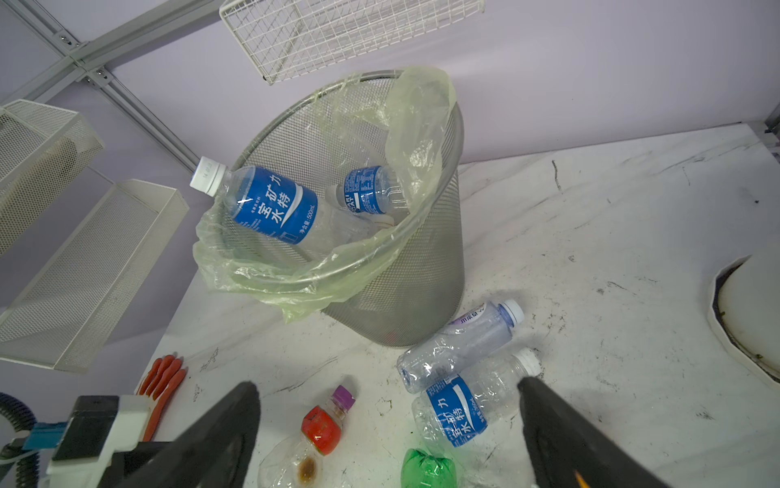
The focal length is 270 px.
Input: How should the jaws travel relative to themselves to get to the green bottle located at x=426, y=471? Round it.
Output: Right 0.05 meters, down 0.26 meters, forward 0.10 meters
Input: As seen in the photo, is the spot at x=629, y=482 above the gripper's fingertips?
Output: No
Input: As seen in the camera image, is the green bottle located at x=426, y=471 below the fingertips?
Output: Yes
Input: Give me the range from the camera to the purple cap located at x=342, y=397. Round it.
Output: Around 0.39 meters
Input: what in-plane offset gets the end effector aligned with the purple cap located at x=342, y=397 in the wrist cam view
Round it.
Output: Left 0.06 meters, down 0.28 meters
